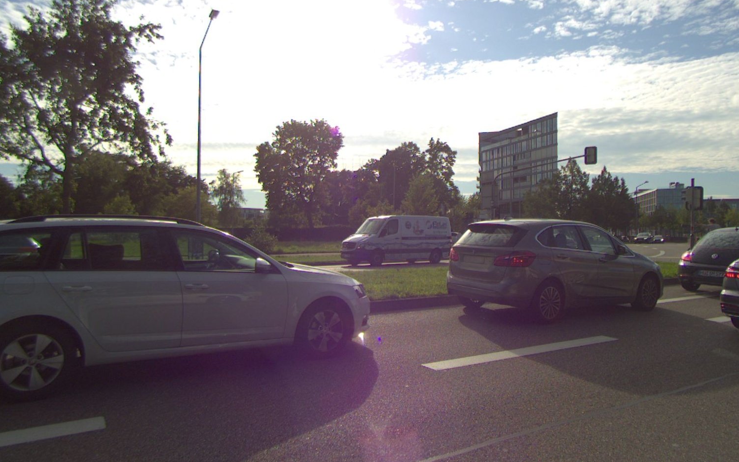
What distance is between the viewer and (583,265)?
7.88 m

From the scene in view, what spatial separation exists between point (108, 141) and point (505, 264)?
19.1 meters

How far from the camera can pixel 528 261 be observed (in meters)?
7.20

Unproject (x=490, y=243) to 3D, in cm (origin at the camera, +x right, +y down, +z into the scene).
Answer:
(187, 17, 758)

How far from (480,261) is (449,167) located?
66295 mm

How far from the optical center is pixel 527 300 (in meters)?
7.42

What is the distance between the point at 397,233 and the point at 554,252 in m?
15.2

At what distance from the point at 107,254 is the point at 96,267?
162 millimetres

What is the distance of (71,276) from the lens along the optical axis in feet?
13.4

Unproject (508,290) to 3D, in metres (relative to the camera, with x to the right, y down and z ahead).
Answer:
(2.04, 0.84, 7.22)

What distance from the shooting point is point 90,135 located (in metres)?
19.0

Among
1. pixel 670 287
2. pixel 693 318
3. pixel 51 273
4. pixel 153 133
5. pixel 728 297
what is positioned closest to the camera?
pixel 51 273

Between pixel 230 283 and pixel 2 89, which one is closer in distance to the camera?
pixel 230 283

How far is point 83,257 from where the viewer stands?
4680 mm

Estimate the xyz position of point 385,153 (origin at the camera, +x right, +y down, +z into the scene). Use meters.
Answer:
(2.67, -12.22, 79.39)

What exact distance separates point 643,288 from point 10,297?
9.30 m

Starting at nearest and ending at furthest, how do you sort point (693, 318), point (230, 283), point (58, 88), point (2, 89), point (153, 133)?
point (230, 283), point (693, 318), point (2, 89), point (58, 88), point (153, 133)

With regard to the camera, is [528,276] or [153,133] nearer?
[528,276]

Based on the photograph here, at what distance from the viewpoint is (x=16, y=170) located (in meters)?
20.4

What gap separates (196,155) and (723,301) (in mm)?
20018

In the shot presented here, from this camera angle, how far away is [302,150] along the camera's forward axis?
78078 mm

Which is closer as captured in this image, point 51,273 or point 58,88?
point 51,273

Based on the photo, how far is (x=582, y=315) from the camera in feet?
26.0
